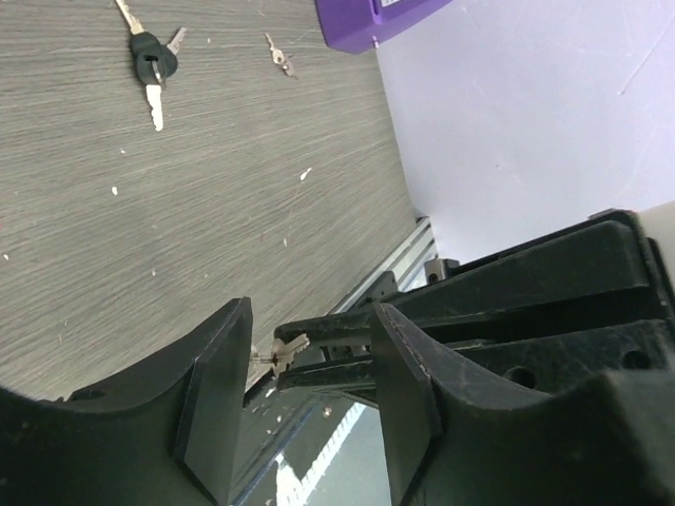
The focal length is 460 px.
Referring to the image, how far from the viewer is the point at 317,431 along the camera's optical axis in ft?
1.524

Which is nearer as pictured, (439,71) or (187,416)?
(187,416)

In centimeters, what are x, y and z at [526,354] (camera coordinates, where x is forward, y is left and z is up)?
(14.8, -6.0, -3.2)

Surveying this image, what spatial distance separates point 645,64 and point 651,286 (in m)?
0.617

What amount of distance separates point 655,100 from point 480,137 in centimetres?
22.7

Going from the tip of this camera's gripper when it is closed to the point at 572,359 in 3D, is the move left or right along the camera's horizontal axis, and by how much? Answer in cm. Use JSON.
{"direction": "right", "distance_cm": 8.2}

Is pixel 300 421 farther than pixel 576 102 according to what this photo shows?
No

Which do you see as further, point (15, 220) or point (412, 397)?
point (15, 220)

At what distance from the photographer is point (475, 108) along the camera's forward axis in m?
0.715

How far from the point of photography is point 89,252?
27.9cm

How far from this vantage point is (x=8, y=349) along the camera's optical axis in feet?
0.770

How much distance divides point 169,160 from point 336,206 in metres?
0.246

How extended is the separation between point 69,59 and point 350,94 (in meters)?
0.394

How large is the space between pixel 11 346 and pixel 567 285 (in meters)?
0.268

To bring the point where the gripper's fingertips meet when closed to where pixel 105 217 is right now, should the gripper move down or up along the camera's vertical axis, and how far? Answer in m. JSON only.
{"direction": "up", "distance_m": 0.042}

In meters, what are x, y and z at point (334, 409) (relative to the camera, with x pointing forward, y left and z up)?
(0.493, 0.003, -0.169)

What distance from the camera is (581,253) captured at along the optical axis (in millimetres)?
149

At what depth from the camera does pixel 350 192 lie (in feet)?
1.922

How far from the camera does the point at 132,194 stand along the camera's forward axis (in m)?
0.310

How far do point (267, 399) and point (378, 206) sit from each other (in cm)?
33.7

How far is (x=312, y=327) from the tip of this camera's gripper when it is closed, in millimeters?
14

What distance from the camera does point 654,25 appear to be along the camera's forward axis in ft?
1.946

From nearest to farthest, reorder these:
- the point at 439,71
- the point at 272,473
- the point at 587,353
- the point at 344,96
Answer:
the point at 587,353
the point at 272,473
the point at 344,96
the point at 439,71

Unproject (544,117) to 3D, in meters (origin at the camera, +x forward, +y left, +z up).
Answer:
(0.682, -0.304, 0.200)

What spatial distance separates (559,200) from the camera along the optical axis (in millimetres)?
717

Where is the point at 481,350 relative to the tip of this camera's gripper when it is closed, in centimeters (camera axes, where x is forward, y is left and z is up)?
(0.3, -5.7, -1.3)

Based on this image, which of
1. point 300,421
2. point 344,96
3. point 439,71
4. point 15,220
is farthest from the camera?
point 439,71
